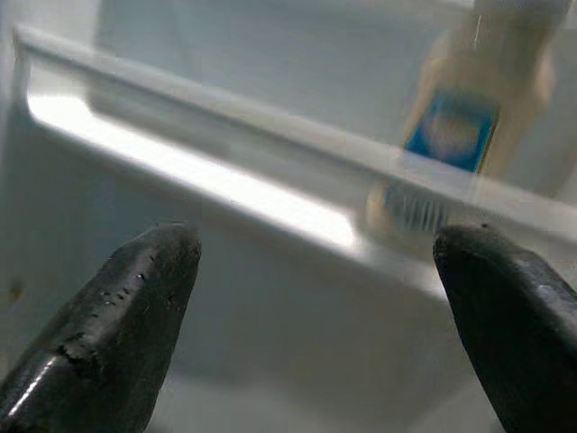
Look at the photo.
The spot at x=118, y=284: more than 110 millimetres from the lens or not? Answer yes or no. No
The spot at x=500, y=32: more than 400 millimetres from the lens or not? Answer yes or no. No
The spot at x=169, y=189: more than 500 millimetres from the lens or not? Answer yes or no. No
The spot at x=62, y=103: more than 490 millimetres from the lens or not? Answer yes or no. No
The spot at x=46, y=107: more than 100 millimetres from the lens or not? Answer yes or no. Yes
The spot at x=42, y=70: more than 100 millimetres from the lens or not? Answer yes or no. Yes
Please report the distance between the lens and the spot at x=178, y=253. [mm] Approx. 83 millimetres
